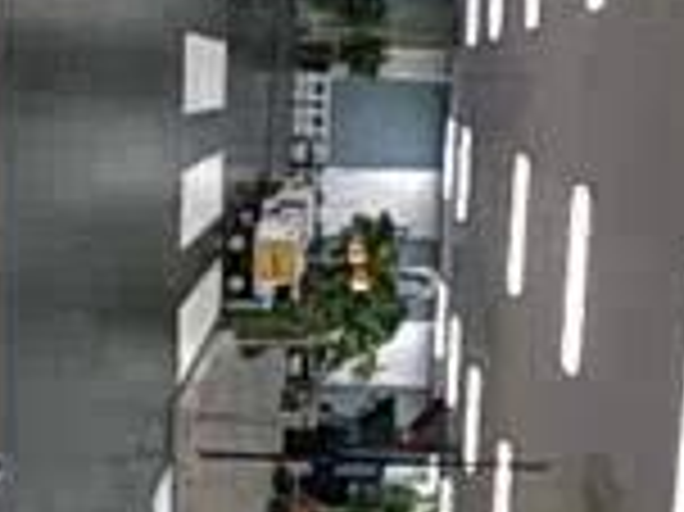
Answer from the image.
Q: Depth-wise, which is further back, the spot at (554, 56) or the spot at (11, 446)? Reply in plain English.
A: the spot at (554, 56)
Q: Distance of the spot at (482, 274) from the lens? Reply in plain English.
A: Approximately 36.4 ft.
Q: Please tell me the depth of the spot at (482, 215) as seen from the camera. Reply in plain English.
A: That's 36.8 ft.
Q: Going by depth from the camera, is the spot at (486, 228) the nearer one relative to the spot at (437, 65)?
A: yes
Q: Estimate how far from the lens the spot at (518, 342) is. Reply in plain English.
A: 29.1 ft or so.
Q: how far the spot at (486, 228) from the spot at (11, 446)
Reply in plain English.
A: Around 26.6 ft, point to point.
